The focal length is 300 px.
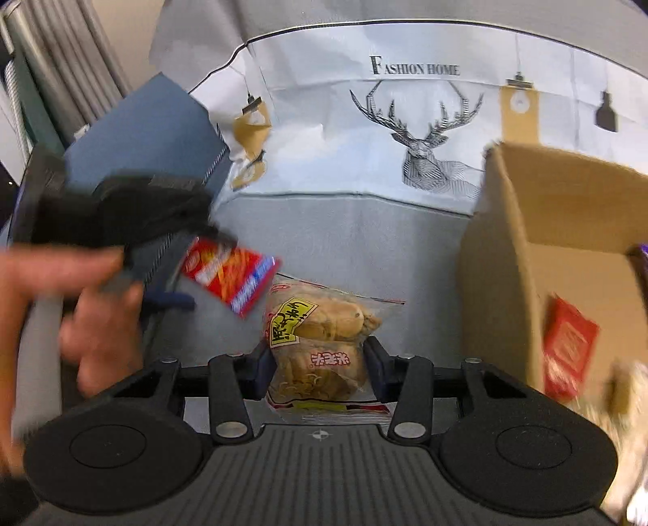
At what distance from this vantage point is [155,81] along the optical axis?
1.098 feet

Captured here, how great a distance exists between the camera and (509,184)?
144 millimetres

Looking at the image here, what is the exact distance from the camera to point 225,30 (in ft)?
1.006

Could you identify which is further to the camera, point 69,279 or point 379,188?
point 379,188

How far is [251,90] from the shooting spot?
352 mm

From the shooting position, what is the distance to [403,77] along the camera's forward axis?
1.145ft

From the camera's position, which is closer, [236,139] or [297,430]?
[297,430]

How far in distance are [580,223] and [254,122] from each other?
42.2 centimetres

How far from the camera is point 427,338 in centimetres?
23.7

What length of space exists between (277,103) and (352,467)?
1.534 ft

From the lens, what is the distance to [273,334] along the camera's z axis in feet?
0.406

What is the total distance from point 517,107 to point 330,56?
27.5 cm

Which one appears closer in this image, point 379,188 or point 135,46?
point 379,188

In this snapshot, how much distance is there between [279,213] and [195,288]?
0.412ft

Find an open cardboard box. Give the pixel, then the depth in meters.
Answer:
(506,251), 0.139 meters

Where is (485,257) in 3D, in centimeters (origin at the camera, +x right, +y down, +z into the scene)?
(10.8, -0.9, 17.9)

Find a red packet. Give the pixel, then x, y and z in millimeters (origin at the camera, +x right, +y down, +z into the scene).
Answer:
(567,348), at (187, 58, 168)

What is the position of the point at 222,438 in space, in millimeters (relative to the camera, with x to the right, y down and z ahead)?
(-21, 35, 55)

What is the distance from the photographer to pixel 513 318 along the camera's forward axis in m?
0.121
